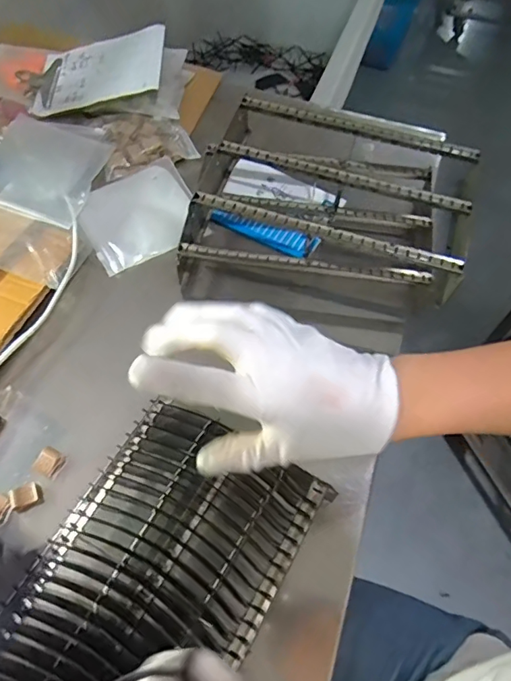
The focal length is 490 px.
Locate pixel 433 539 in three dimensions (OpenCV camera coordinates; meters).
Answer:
(0.454, 0.507, 1.261)

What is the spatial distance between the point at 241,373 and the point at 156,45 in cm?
66.5

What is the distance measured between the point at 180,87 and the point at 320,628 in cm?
86.6

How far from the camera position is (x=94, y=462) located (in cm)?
54.0

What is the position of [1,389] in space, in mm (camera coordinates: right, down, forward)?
(-294, 56, 570)

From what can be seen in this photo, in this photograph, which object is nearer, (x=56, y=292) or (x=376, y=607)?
(x=376, y=607)

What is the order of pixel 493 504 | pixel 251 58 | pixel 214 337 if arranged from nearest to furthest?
pixel 214 337, pixel 493 504, pixel 251 58

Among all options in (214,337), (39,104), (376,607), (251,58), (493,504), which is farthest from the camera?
(251,58)

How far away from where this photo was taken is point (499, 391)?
345mm

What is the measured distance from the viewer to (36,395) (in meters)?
0.572

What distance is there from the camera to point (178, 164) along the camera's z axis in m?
0.753

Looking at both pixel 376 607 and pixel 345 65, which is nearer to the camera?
pixel 376 607

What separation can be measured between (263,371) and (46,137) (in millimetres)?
610

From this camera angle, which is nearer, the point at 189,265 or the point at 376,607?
the point at 376,607

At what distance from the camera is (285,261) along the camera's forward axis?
23.32 inches

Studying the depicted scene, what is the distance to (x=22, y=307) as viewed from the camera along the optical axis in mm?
599

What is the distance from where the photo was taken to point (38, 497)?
504 millimetres

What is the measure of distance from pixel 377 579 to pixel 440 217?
93.2 centimetres

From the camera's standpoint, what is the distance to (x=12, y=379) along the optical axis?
577 millimetres

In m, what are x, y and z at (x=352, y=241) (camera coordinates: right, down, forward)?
(0.108, -0.110, 0.546)

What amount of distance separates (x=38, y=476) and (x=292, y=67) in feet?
6.824

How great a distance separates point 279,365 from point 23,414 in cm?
38.4

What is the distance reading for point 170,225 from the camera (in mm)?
691
